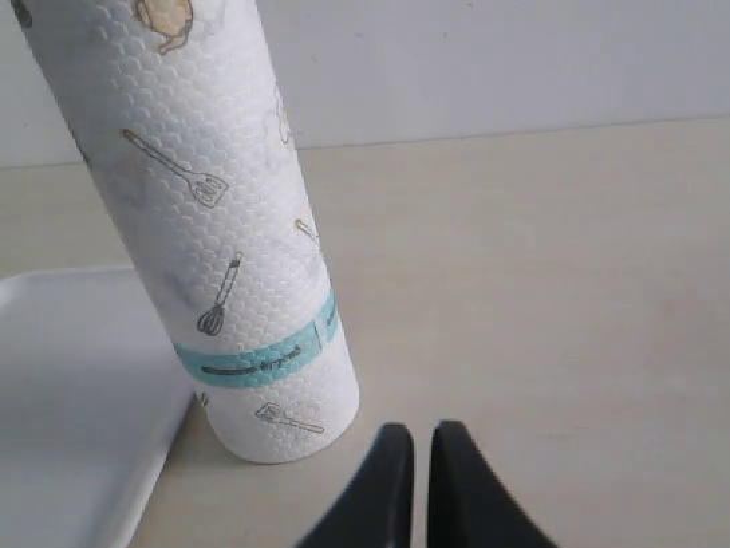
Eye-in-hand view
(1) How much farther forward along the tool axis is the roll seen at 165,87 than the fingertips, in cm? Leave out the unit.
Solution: 13.6
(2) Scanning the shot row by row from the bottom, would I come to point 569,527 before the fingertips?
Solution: yep
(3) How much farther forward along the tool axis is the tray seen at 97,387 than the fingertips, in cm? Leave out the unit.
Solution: 26.1
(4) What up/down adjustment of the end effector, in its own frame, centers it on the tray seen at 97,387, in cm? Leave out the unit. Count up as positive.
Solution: -12.3
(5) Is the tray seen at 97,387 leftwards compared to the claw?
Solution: yep
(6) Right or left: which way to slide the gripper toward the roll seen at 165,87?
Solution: left
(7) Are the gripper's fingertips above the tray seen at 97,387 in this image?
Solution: nope
